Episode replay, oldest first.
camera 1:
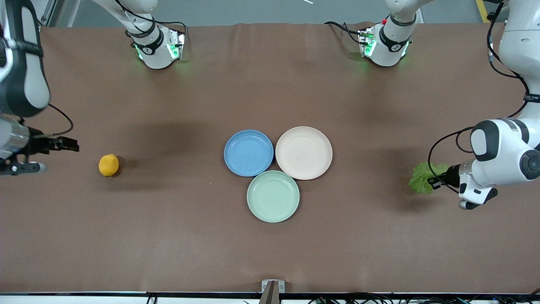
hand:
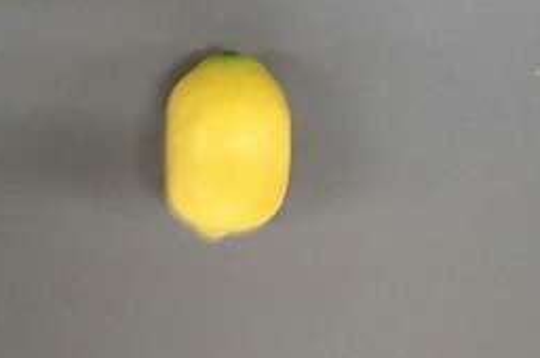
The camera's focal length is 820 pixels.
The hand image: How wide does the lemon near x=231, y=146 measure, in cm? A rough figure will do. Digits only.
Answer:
6
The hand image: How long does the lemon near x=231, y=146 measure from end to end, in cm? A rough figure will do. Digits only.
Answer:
8
